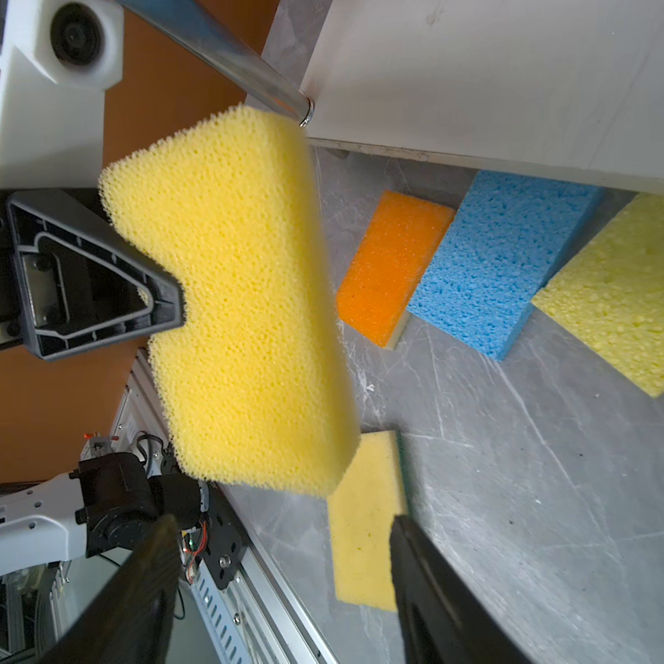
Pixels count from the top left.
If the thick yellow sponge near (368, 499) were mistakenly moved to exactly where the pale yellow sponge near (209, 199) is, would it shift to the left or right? left
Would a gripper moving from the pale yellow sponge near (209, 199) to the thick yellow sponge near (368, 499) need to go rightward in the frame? yes
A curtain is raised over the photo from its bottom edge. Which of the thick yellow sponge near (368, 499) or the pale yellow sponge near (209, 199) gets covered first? the thick yellow sponge
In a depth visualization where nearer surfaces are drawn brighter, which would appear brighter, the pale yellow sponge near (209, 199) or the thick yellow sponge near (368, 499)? the pale yellow sponge
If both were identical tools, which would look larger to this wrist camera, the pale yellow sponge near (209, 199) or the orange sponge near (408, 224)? the pale yellow sponge
